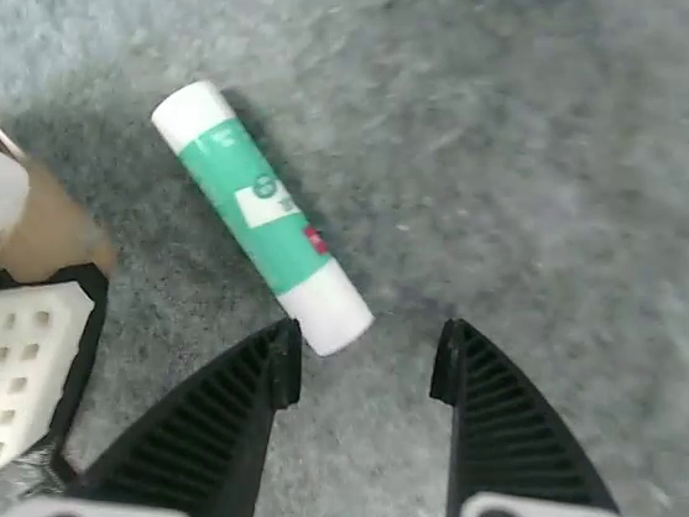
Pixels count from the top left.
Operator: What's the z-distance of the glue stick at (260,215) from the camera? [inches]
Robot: Around 5.9 in.
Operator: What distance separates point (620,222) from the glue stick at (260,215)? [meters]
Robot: About 0.105 m, straight-line.
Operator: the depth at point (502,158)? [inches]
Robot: Maybe 6.4 in.
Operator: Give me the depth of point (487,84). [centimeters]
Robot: Around 16.0 cm.
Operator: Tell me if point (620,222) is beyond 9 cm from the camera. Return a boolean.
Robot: true
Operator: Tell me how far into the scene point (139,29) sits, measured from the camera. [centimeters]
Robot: Roughly 16.3 cm from the viewpoint.
